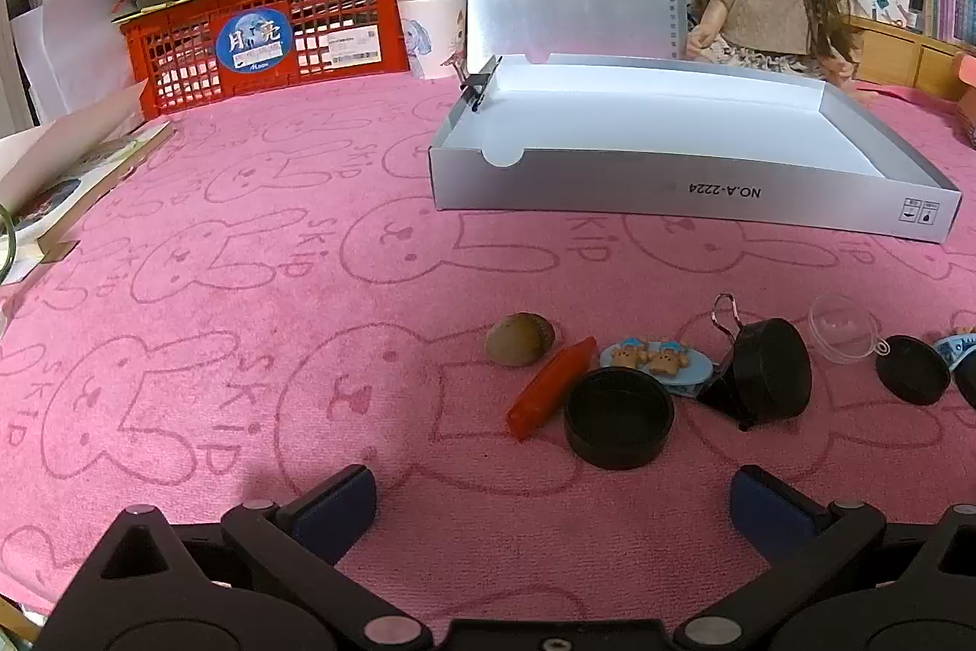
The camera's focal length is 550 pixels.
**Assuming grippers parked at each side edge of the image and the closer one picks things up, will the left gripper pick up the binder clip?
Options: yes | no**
no

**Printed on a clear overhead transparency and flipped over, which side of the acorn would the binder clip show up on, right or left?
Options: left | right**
left

